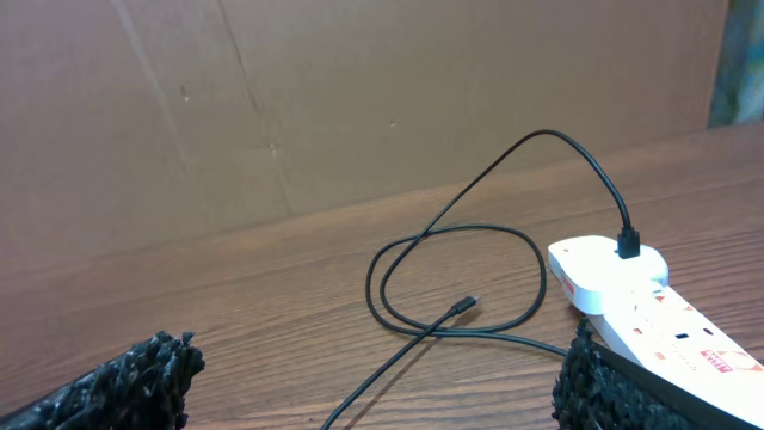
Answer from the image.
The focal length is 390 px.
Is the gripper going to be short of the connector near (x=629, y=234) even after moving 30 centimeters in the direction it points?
Nope

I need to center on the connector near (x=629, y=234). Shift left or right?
Right

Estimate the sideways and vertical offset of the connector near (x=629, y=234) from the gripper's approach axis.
Right: 18.2 centimeters; down: 6.0 centimeters

